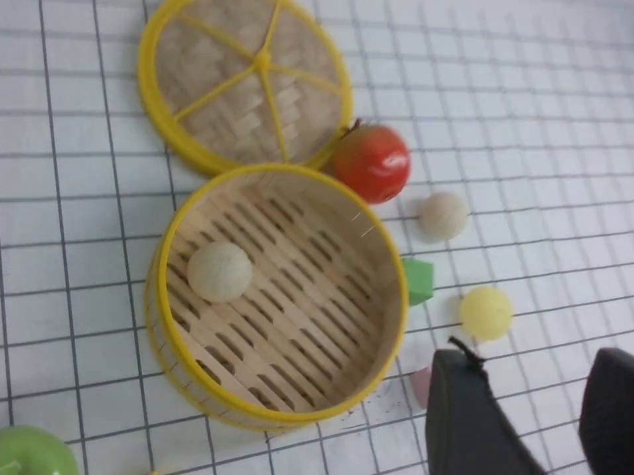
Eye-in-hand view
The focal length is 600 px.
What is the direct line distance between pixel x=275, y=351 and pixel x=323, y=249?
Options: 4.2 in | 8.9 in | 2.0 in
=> 4.2 in
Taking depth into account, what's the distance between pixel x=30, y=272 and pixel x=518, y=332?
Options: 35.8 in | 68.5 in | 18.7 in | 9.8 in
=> 18.7 in
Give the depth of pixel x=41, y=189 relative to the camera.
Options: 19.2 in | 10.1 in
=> 19.2 in
